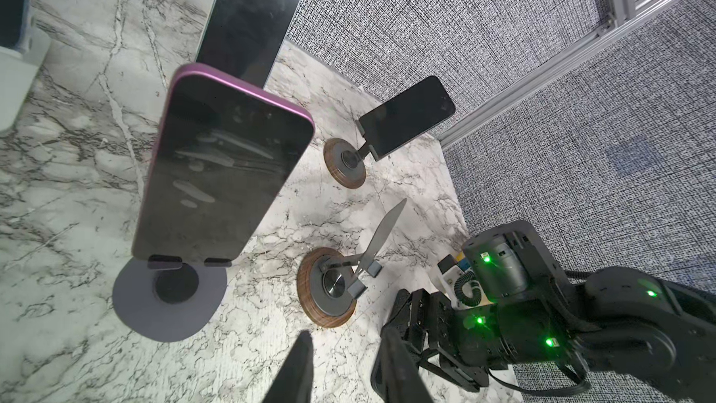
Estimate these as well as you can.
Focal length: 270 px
Input: Tell me which way, left or right, the TCP should go for the purple phone at (236, 135).
Output: Left
Input: What is the remaining forward travel for the fingers to reach the purple phone at (236, 135)? Round it.
Output: 3 inches
Input: Using the camera on my hand, how far up or down is the purple phone at (236, 135) from where I point? Round it.
Output: 2 inches up
Input: hmm, the dark phone at (421, 107)... left of my hand or right?
Output: Right
Input: How far in the gripper's pointing direction does the dark phone at (421, 107) lie beyond the fingertips? Round it.
Output: 14 inches
